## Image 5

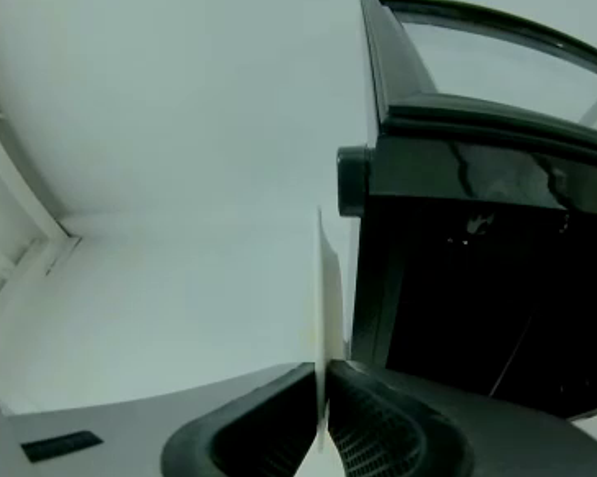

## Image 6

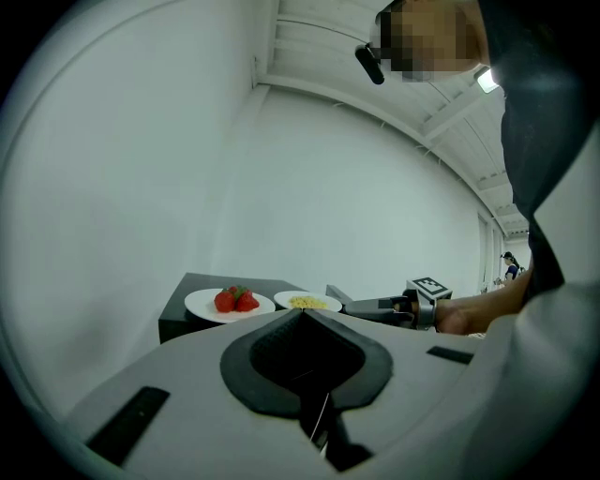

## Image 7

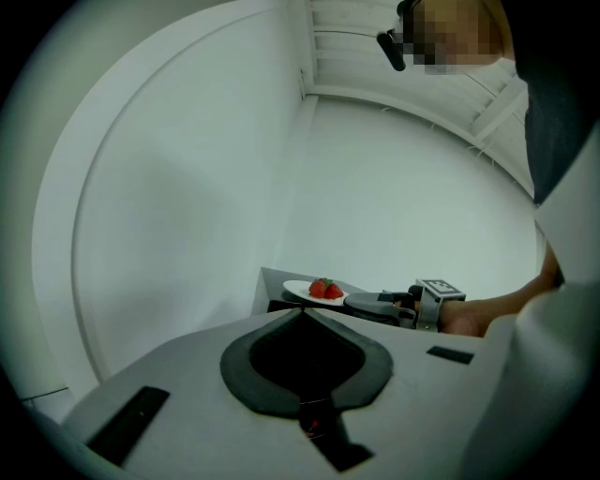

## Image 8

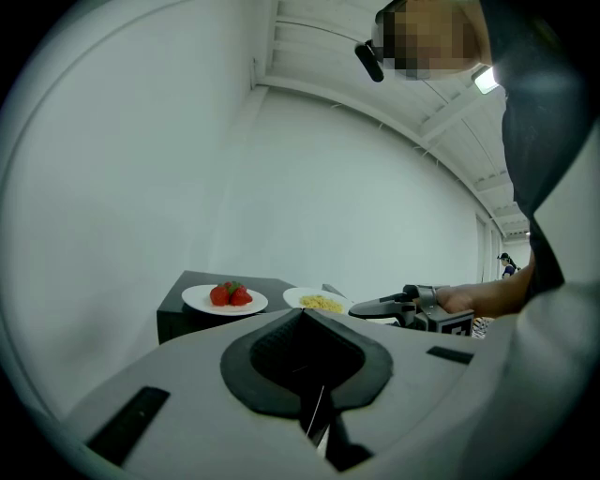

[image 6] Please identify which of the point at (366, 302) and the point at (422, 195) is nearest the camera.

the point at (366, 302)

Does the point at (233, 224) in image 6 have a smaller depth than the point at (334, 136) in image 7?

yes

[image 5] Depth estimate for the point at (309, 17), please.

~516 mm

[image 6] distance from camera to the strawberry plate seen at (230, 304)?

~187 mm

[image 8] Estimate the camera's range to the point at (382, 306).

~196 mm

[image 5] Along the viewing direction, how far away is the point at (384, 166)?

~105 mm

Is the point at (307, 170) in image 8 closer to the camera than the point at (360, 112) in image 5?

no

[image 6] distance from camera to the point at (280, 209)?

~950 mm

